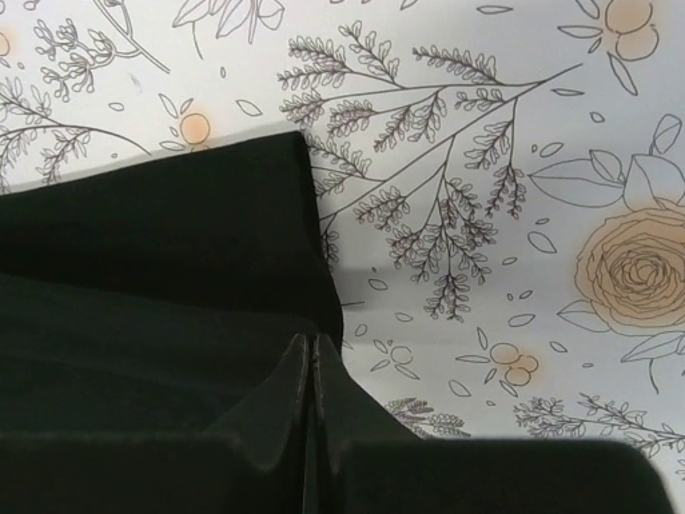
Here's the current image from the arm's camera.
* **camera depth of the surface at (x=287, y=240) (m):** 0.190
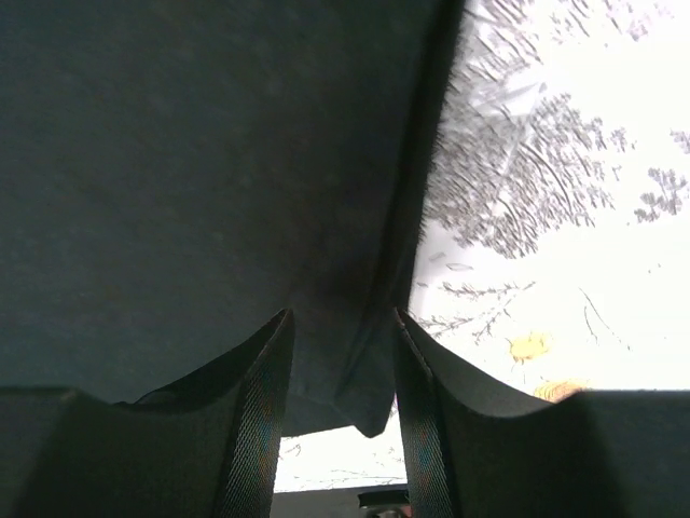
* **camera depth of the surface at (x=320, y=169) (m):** 0.139
